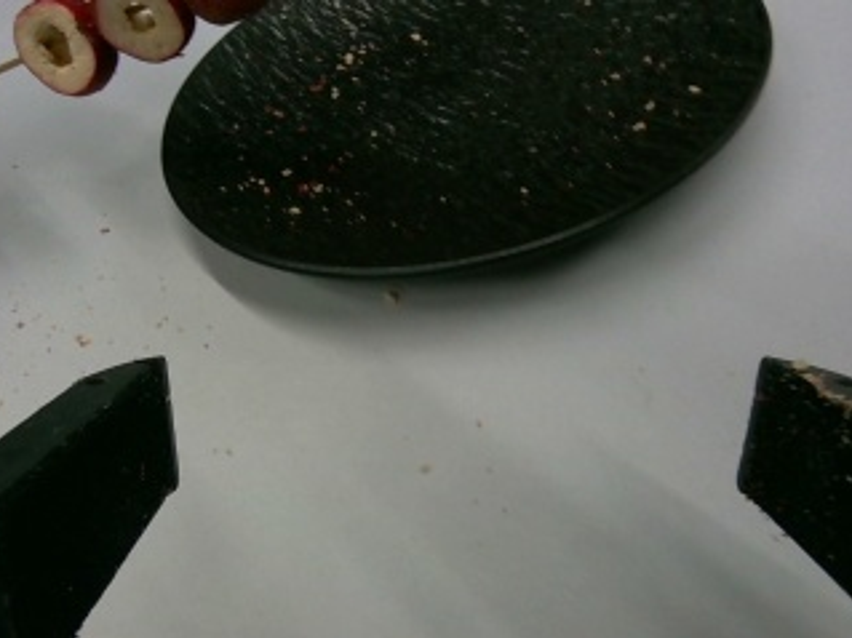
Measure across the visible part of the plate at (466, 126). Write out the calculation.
True size ~ 18.3 cm
Opposite edges: (164, 138), (725, 138)
Apparent size = 725 - 164 = 561 px
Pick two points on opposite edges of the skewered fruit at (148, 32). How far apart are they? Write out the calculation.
True size ~ 2.9 cm
Opposite edges: (100, 32), (188, 32)
Apparent size = 188 - 100 = 88 px
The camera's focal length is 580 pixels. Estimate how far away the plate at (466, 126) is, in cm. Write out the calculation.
Distance = focal length * true size / apparent size = 580 * 18.3 / 561 = 18.9 cm
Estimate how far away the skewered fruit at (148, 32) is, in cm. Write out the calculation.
Distance = focal length * true size / apparent size = 580 * 2.9 / 88 = 19.1 cm
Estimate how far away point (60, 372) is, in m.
0.186
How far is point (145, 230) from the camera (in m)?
0.220
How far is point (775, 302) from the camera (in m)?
0.146
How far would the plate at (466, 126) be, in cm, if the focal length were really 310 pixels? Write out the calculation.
Distance = focal length * true size / apparent size = 310 * 18.3 / 561 = 10.1 cm
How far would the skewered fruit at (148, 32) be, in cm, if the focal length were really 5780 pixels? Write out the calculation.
Distance = focal length * true size / apparent size = 5780 * 2.9 / 88 = 190.5 cm
